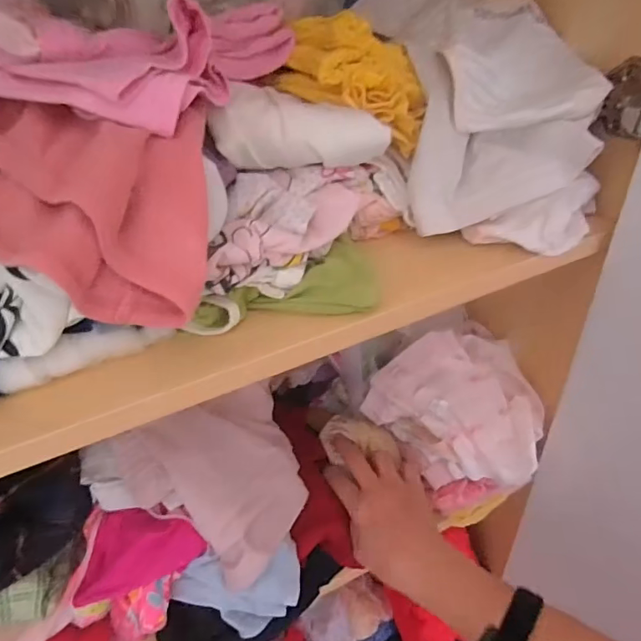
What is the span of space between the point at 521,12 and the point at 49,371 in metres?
0.41

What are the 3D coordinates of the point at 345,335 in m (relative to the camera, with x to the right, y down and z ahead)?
(0.016, 0.010, 0.301)

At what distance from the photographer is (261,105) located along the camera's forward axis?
30.1cm

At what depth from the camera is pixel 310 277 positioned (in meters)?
0.32

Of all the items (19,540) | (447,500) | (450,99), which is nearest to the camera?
(450,99)

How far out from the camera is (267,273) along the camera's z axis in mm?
312

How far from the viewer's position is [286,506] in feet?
1.45

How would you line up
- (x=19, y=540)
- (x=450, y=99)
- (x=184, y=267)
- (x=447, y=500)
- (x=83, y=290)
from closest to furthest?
1. (x=83, y=290)
2. (x=184, y=267)
3. (x=450, y=99)
4. (x=19, y=540)
5. (x=447, y=500)

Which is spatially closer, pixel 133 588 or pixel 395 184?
pixel 395 184

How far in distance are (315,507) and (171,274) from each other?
0.36 meters

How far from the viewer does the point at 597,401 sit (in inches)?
20.24

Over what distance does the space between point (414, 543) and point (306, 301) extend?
0.871ft

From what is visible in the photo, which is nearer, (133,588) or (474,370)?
(133,588)

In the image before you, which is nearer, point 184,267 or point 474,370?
point 184,267

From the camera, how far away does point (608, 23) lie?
354mm

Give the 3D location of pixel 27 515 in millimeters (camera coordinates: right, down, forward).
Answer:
(-252, 168, 410)

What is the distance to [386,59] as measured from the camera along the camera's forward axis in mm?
339

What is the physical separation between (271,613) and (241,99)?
0.43 meters

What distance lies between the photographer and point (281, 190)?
32.3cm

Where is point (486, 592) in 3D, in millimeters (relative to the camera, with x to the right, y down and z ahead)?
(135, 221, 388)

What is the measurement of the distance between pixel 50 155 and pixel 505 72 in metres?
0.30

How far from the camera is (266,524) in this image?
1.400 feet

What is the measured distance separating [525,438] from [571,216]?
0.771 ft
